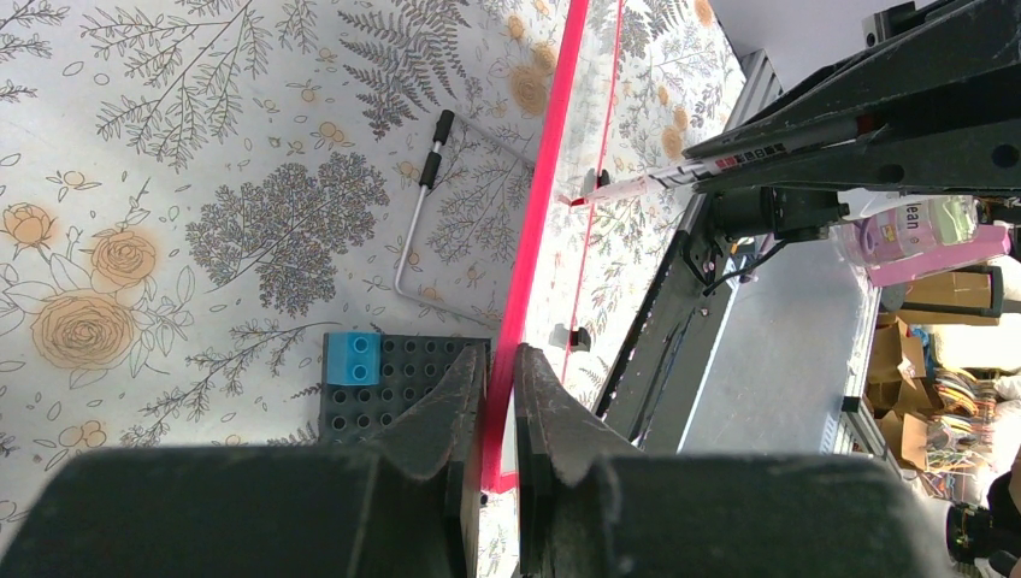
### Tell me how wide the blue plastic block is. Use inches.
1.3

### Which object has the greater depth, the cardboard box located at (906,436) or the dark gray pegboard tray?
cardboard box

